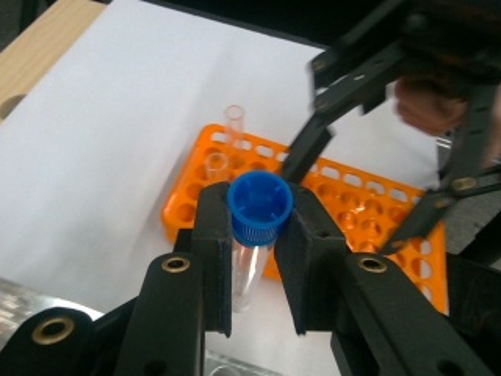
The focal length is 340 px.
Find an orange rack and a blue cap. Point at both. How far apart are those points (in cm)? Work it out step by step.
Orange rack: pixel (368, 202), depth ~ 31.7 cm
Blue cap: pixel (260, 199), depth ~ 9.5 cm
Difference in the image plane ~ 12.7 cm
Depth difference = 31.7 - 9.5 = 22.2 cm
Straight-line distance = sqrt(difference in the image plane**2 + depth difference**2) = sqrt(12.7**2 + 22.2**2) = 25.6 cm
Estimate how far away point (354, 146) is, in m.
0.41
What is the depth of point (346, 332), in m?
0.07
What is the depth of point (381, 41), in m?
0.18
